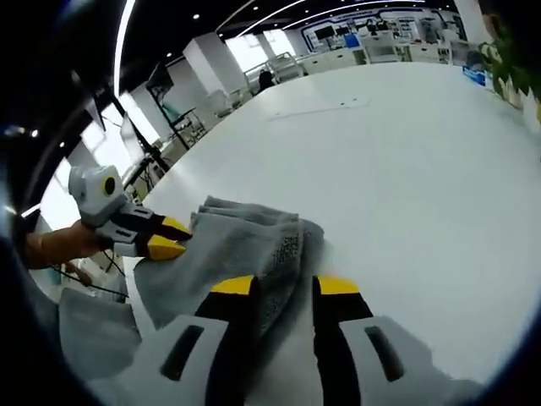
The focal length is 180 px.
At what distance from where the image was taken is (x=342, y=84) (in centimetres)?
47.8

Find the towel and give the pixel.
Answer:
(232,245)

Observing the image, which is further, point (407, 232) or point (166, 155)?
point (166, 155)

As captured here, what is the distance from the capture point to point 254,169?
312 millimetres

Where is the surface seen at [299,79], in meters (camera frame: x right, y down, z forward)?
(0.111, -0.675, 0.855)

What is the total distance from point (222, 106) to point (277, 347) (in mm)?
3661

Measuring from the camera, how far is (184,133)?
2.044m

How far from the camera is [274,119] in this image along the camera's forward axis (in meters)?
0.466

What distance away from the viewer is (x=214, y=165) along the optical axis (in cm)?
42.7

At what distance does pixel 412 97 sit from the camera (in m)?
0.263

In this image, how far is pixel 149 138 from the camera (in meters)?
3.511

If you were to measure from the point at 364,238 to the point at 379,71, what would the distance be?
26.49 inches

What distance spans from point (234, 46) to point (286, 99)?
5.637m

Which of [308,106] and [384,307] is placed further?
[308,106]

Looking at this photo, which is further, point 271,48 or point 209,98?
point 271,48

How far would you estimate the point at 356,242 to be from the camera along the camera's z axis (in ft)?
0.474

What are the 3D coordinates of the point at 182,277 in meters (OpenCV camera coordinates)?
(-0.103, 0.084, 0.154)

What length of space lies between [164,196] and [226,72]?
4.444 meters
